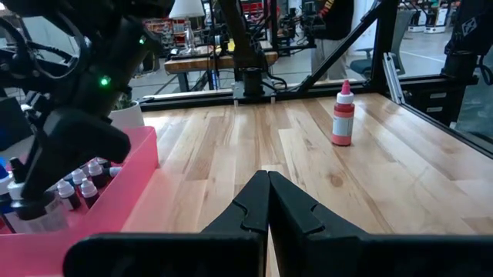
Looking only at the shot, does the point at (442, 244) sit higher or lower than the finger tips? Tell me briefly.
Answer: In the shot, the point at (442, 244) appears lower than the finger tips.
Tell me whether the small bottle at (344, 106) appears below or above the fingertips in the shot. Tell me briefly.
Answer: The small bottle at (344, 106) appears above the fingertips in the shot.
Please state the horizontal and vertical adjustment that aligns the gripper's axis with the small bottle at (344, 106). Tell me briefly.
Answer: Shift 15.5 centimeters right and 3.6 centimeters down.
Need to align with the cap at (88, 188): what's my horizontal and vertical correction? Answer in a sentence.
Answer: To point right at the cap at (88, 188), I need to shift 23.3 centimeters left and 12.3 centimeters down.
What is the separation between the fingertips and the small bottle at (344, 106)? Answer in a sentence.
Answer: The Euclidean distance from the gripper fingertips to the small bottle at (344, 106) is 36.7 centimeters.
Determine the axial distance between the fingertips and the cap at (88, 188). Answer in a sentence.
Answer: For the fingertips to be even with the cap at (88, 188), the arm must advance 20.1 centimeters.
